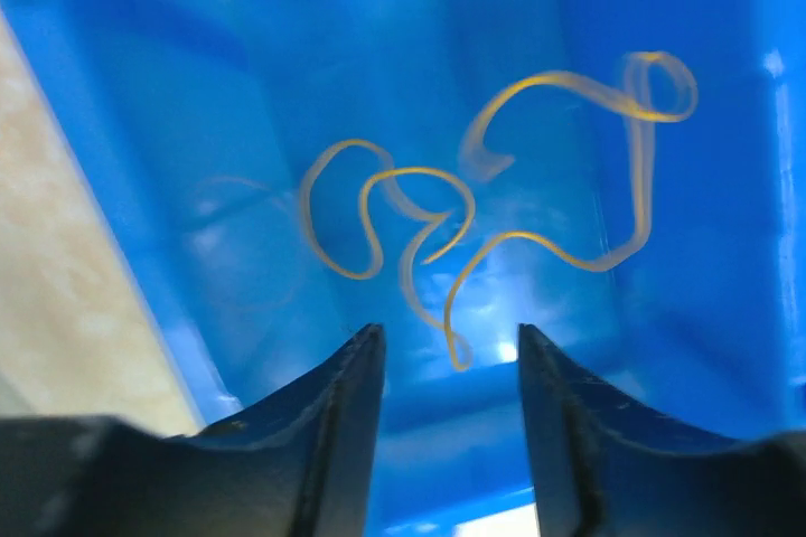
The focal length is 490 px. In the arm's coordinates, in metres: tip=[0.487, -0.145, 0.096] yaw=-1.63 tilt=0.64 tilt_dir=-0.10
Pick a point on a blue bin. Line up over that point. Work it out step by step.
Blue bin: pixel (206, 90)
Spot straight below the gripper: (444, 275)
Offset right in the picture: about -0.072 m
Offset up in the picture: about 0.071 m
Picture right, in the arm's axes = (cos(yaw), sin(yaw)) = (cos(-1.63), sin(-1.63)) = (-0.059, -0.998)
Picture up, in the arm's axes = (-sin(yaw), cos(yaw)) = (0.998, -0.059)
Move = offset right * picture right + offset up * picture up = -0.072 * (-0.059, -0.998) + 0.071 * (0.998, -0.059) = (0.075, 0.068) m
Goal = tip + move = (0.487, -0.145) + (0.075, 0.068) = (0.562, -0.077) m
Distance to move = sqrt(0.075^2 + 0.068^2) = 0.101 m
Lined up to begin with (within 0.02 m)? 0.101 >= 0.02, so no
